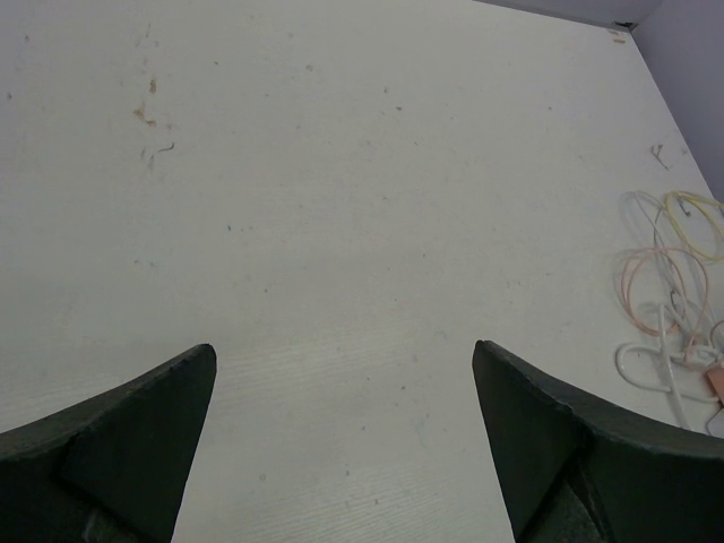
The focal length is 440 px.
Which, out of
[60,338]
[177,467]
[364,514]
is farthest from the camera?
[364,514]

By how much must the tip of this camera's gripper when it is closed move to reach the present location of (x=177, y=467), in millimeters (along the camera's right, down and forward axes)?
(-44, 27, -31)

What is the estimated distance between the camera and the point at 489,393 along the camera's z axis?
0.129 m

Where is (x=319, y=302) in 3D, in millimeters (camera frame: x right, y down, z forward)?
(-43, 24, 384)

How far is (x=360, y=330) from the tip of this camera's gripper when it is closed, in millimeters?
242

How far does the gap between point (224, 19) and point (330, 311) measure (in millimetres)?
332

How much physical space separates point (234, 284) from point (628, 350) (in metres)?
0.437

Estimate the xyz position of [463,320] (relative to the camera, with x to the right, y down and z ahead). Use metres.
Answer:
(0.092, 0.044, 0.432)

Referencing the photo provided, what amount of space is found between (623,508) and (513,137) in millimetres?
558

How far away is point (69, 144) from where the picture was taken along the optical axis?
0.356 meters

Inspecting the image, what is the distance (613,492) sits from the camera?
0.067 m

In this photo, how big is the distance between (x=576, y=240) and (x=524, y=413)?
489mm

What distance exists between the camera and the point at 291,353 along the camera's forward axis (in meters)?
0.360

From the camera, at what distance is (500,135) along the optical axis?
553 mm

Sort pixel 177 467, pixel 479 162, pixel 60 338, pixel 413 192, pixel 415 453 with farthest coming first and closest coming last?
pixel 479 162
pixel 413 192
pixel 415 453
pixel 60 338
pixel 177 467

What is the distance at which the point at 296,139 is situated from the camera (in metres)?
0.437

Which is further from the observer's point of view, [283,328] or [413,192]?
[413,192]

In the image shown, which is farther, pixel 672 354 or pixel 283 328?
pixel 672 354

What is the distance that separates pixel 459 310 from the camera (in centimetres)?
43.5

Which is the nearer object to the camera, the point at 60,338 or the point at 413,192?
the point at 60,338

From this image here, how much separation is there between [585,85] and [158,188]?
0.628 metres

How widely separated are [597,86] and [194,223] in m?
0.644

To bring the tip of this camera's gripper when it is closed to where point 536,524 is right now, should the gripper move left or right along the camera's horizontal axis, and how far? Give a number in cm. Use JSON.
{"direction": "right", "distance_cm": 4.5}

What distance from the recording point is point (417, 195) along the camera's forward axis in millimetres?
468

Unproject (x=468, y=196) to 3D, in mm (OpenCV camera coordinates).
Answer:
(112, -89, 495)

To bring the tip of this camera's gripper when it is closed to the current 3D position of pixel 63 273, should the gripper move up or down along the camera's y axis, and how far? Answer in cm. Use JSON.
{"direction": "up", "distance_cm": 2.6}

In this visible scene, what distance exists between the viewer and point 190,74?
421 millimetres
